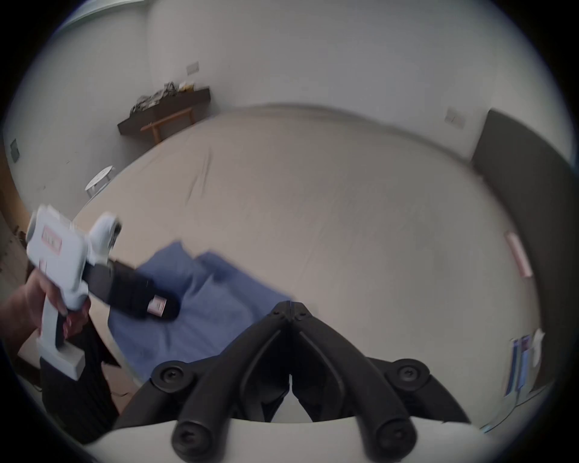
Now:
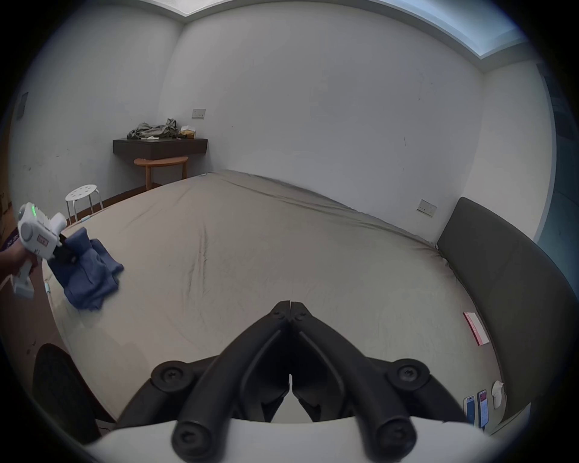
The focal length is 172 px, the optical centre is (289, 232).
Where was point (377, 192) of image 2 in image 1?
[397, 100]
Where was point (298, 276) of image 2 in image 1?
[305, 166]
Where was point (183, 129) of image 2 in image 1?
[181, 86]
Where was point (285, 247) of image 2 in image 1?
[291, 147]
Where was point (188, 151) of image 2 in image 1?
[190, 103]
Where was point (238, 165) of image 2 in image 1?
[245, 101]
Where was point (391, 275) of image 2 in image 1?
[421, 172]
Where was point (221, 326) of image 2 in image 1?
[211, 217]
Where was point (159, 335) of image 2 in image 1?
[152, 238]
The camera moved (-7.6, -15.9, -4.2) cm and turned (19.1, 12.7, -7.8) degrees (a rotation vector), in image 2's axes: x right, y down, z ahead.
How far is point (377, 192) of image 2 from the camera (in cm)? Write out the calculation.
Match in image 1: (397, 100)
Lens distortion: too large to triangulate
Depth ≈ 118.9 cm
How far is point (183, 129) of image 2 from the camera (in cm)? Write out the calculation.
Match in image 1: (181, 86)
Lens distortion: too large to triangulate
Depth ≈ 117.5 cm
